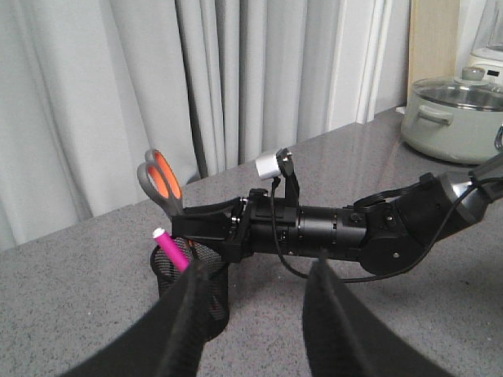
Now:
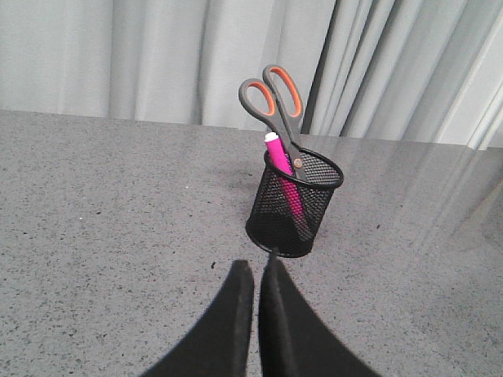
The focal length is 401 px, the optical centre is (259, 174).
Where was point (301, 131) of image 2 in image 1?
[200, 173]
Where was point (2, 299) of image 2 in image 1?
out of view
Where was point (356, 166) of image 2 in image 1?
hidden
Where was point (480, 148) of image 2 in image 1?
[368, 119]
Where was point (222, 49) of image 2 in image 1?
[82, 142]
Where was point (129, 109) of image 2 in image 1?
[6, 237]
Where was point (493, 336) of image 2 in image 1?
hidden
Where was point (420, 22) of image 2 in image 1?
[272, 36]
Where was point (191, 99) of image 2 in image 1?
[70, 199]
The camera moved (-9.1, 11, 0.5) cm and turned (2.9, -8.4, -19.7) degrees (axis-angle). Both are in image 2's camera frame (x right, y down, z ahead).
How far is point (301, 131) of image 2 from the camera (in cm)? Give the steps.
Match in image 1: (200, 173)
Lens distortion: small
Corrected for the turn = (200, 173) rotated by (-2.9, 8.4, 19.7) degrees = (258, 183)
Disparity in y = 183 - 131 = 52 px
Pixels from centre = 183 - 174 = 9 px
Depth = (focal length × move down - pixels from centre × move ahead) / disparity = (401 × 11 - 9 × 0.5) / 52 = (4411 - 4.5) / 52 = 4406.5 / 52 = 84.7 cm
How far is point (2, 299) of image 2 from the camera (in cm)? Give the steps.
Match in image 1: out of view, so can't triangulate
Estimated depth ≈ 30.0 cm
